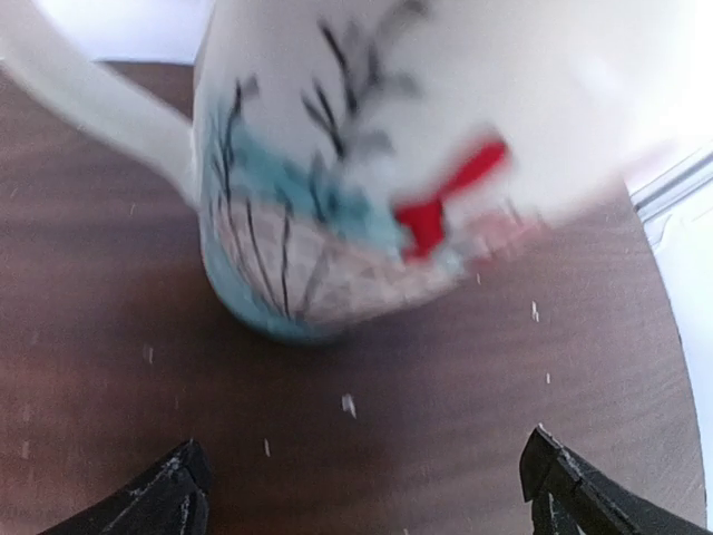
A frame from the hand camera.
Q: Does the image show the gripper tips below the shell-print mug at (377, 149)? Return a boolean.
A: True
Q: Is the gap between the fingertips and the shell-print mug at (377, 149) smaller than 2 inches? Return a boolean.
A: False
